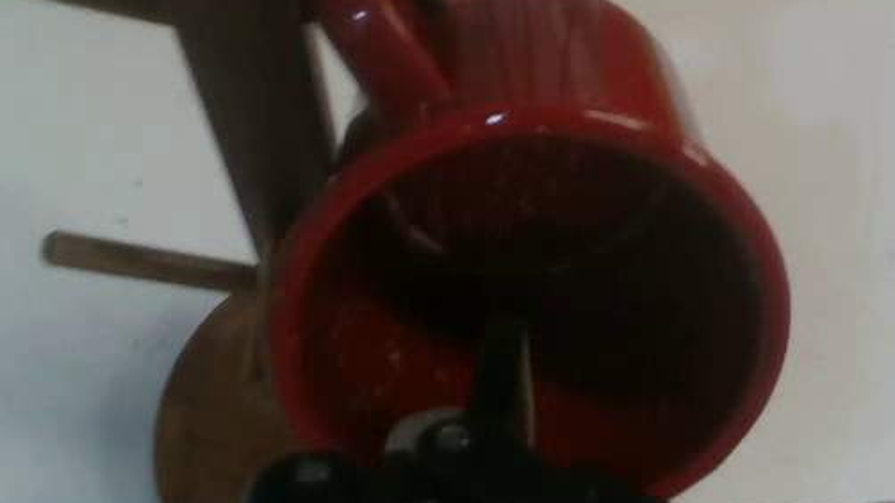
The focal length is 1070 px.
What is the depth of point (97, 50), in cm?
52.4
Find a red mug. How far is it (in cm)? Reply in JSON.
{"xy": [525, 172], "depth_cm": 27.6}
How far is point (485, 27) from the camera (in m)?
0.226
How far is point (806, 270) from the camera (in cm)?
49.2
